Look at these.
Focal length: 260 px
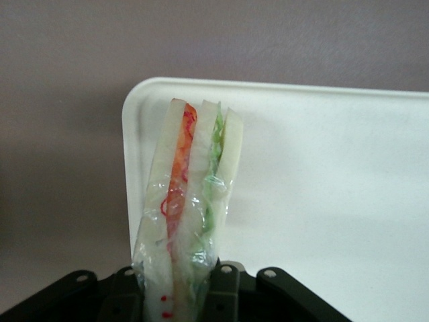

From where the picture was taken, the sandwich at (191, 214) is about 13.4 centimetres away.
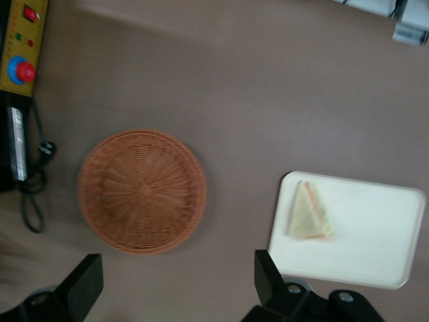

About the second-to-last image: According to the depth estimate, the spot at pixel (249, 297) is 10.6 centimetres from the camera.
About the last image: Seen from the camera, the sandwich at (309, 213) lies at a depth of 66.0 centimetres.
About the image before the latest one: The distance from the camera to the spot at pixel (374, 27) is 19.6 centimetres.
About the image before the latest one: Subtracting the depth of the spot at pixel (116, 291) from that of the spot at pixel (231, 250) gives 16.5 centimetres.
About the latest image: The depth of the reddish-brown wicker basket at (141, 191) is 64.6 centimetres.
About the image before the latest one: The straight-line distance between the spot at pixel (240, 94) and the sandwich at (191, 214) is 12.1 centimetres.
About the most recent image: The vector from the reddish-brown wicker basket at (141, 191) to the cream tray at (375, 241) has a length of 61.8 centimetres.
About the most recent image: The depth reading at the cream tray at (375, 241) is 66.7 centimetres.
